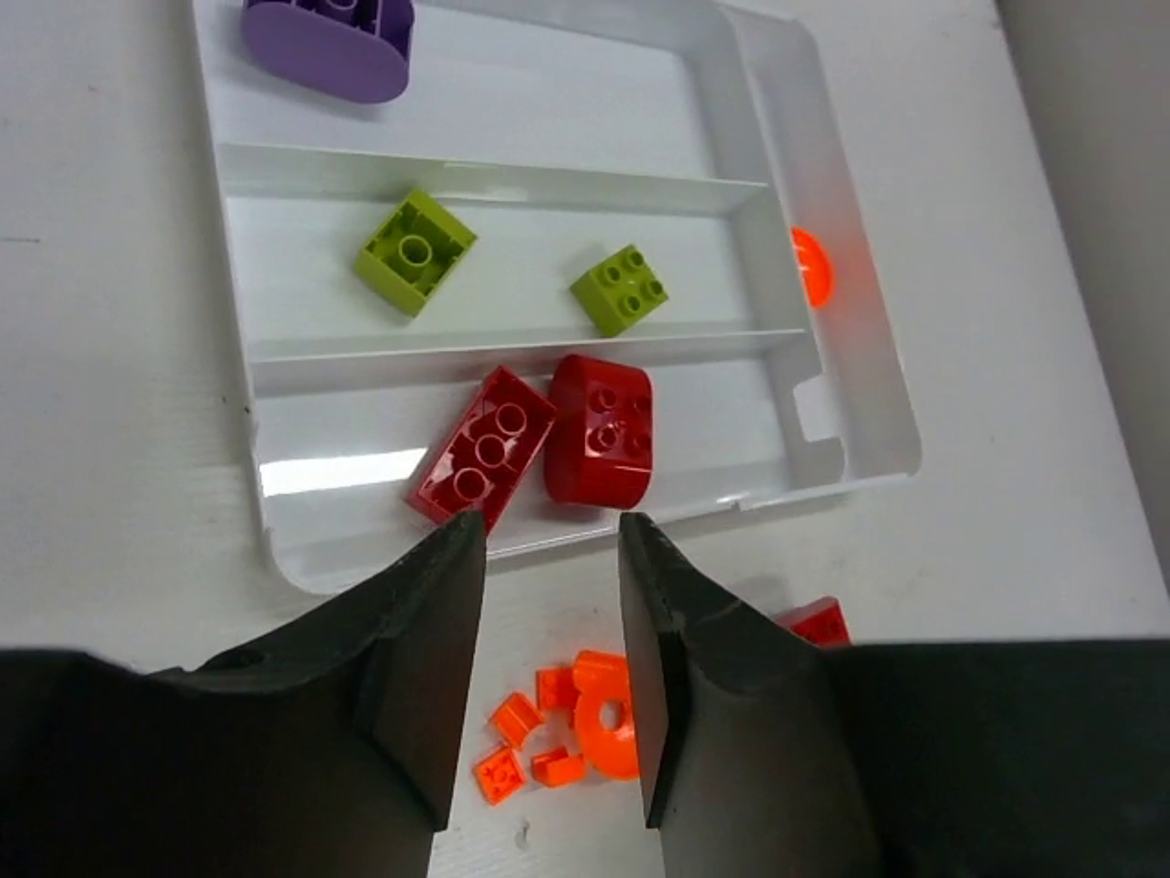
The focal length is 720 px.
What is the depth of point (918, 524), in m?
0.428
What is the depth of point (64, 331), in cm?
24.0
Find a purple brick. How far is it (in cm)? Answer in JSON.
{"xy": [329, 30], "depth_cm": 26.5}
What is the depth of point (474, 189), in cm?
31.2
